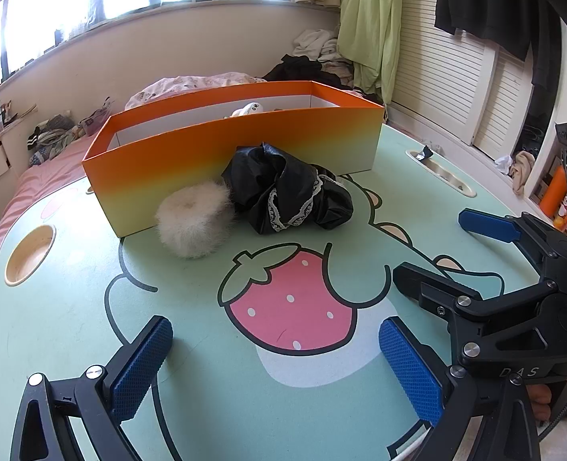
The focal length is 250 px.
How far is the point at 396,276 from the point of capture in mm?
130

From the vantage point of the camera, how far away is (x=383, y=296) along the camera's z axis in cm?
13.2

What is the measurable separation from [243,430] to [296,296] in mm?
76

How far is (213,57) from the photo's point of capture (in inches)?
45.56

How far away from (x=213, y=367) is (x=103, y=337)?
0.230ft

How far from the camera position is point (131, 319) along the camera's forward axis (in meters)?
0.114

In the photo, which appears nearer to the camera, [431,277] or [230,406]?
[230,406]

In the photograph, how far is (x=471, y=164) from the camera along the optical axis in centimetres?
77.5

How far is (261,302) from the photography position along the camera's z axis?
0.421 ft

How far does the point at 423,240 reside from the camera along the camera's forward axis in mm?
167

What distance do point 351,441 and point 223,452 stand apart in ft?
0.183

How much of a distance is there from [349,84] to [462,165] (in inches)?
30.07

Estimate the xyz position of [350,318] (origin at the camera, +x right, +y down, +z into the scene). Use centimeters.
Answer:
(3.6, 4.6, 12.2)

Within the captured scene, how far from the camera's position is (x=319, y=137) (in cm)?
18.5

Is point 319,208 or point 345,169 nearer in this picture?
point 319,208

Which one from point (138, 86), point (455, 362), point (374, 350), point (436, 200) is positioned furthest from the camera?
point (138, 86)

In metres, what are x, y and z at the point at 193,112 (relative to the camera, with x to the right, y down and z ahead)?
(-0.095, -0.129, 0.235)

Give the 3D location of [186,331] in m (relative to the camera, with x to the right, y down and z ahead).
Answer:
(-0.050, 0.052, 0.113)

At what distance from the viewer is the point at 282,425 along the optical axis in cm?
8.1

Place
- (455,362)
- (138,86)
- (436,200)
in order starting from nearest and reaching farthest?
1. (455,362)
2. (436,200)
3. (138,86)

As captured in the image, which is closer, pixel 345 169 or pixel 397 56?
pixel 345 169

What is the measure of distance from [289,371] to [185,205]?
11.1cm

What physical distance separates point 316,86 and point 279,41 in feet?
4.729
